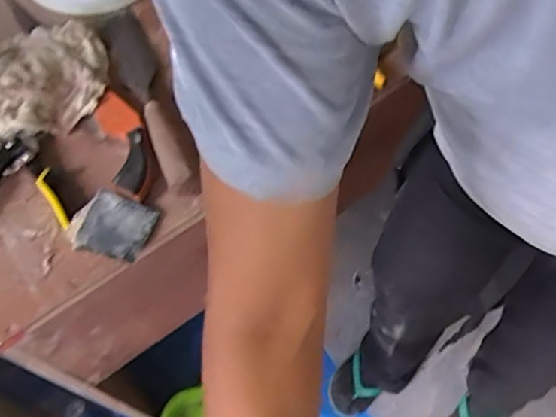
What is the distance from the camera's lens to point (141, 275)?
2.238 feet

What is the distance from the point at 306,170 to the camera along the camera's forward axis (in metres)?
0.267

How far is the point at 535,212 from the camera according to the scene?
401 millimetres

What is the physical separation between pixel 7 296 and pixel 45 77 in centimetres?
27.6

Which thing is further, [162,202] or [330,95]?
[162,202]

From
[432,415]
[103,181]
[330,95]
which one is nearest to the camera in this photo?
[330,95]

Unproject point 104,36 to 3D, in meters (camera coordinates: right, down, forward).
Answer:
(-0.230, -0.223, 0.776)

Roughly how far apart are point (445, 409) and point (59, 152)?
101.5 cm

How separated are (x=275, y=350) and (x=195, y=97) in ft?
0.536

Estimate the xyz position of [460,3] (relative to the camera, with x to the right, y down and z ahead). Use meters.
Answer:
(0.069, -0.076, 0.220)

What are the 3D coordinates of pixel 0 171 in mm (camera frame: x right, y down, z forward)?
(-329, -40, 676)

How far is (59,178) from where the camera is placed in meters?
0.674

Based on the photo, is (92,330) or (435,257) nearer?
(435,257)

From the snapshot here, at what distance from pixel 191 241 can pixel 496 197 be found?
1.244 feet

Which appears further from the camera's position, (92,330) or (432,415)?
(432,415)

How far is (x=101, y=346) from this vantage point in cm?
75.8

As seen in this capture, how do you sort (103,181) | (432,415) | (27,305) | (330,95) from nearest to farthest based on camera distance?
(330,95) → (27,305) → (103,181) → (432,415)

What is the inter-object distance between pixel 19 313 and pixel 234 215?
409 millimetres

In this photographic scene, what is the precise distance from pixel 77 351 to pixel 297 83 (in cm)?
60.3

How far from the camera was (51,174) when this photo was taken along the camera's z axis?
0.672 metres

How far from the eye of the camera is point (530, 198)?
390mm

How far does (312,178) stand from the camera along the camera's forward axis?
0.270 meters

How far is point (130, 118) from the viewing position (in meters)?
0.698
